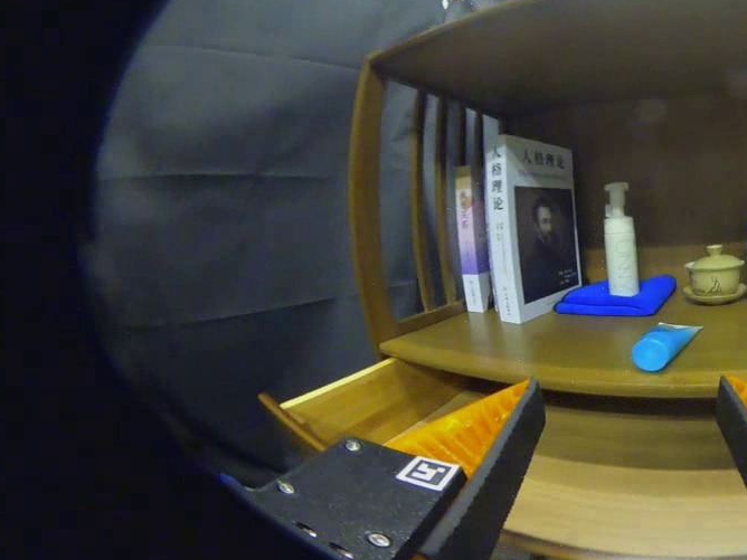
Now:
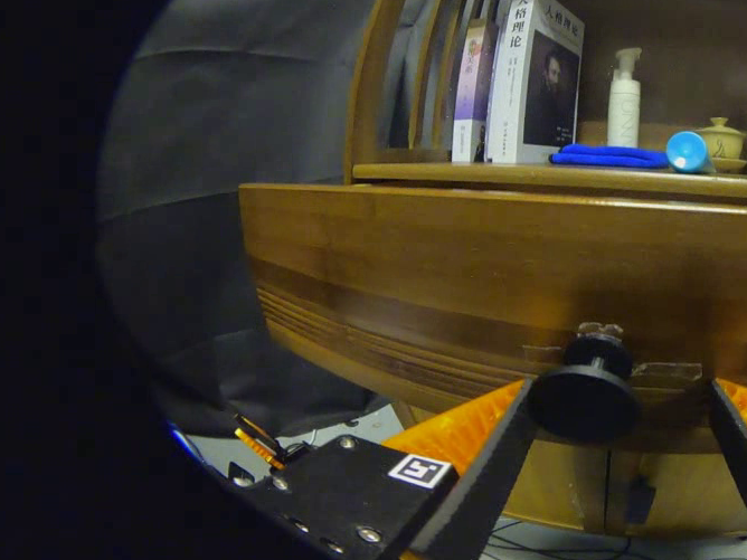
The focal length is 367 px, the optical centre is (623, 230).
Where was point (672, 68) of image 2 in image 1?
[668, 179]
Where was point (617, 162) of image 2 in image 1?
[617, 313]
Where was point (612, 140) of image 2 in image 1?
[612, 282]
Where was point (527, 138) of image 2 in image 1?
[528, 297]
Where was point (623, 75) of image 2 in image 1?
[615, 212]
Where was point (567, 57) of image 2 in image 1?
[557, 197]
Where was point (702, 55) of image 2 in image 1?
[697, 162]
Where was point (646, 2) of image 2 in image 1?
[632, 108]
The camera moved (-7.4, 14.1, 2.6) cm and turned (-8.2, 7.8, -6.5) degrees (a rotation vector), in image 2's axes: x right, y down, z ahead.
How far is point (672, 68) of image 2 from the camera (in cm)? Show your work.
Same point in image 1: (668, 179)
Lens distortion: too large to triangulate
Depth ~ 56.2 cm
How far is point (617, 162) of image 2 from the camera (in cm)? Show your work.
Same point in image 1: (617, 313)
Lens distortion: too large to triangulate
Depth ~ 43.8 cm
